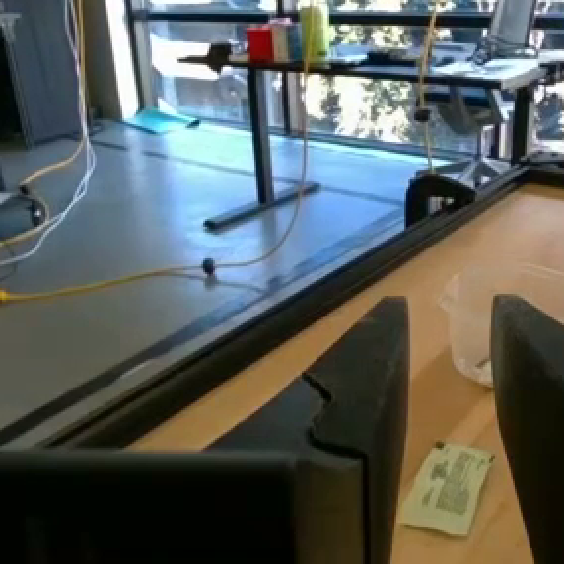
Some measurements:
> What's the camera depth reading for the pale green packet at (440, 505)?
12.3 in
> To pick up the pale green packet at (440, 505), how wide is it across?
1.3 in
